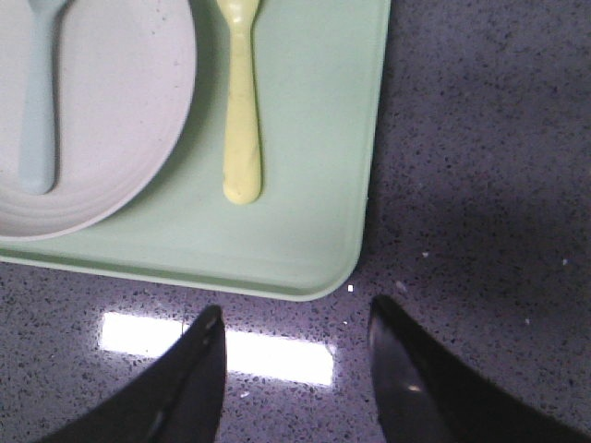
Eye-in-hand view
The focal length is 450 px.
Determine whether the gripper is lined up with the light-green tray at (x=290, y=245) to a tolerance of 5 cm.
Yes.
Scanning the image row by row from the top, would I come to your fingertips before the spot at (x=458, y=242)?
No.
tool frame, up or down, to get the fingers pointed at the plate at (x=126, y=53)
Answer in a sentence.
To aim directly at the plate at (x=126, y=53), the end effector must shift, in its own frame, up.
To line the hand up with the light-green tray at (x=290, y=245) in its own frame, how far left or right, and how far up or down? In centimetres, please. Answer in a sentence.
Move the gripper 0.5 cm left and 3.9 cm down.
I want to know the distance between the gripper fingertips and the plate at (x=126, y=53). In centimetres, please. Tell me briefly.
22.6 cm away.
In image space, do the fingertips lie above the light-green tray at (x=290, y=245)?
No.
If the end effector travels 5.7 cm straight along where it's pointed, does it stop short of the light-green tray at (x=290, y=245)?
Yes.
